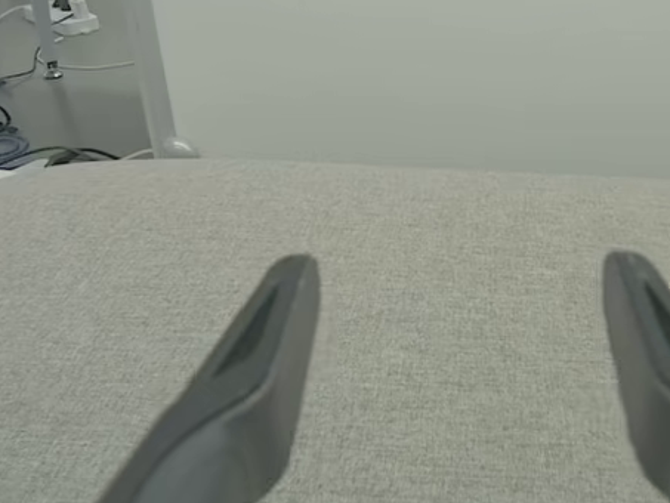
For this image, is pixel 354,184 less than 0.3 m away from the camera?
no
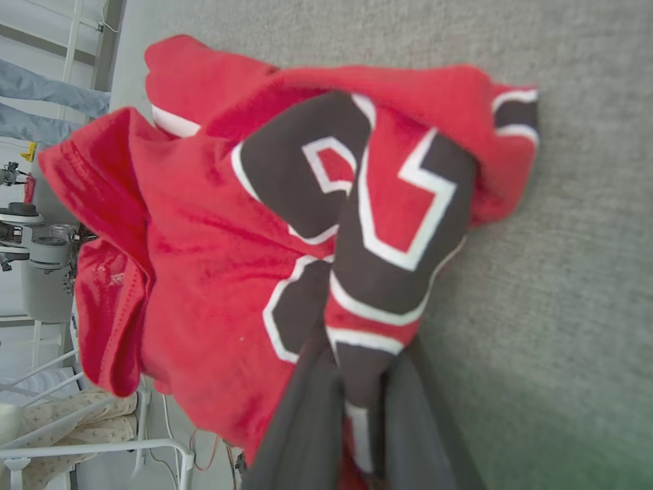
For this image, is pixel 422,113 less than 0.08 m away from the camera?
yes
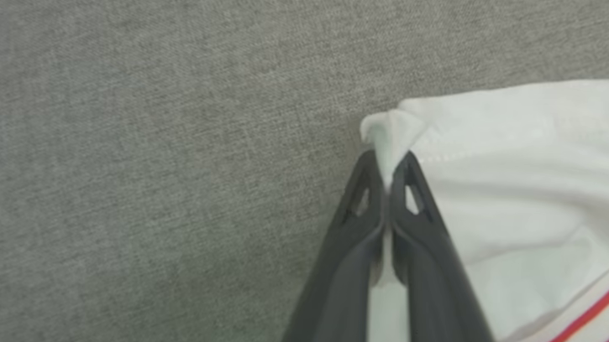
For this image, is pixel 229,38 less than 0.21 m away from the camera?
yes
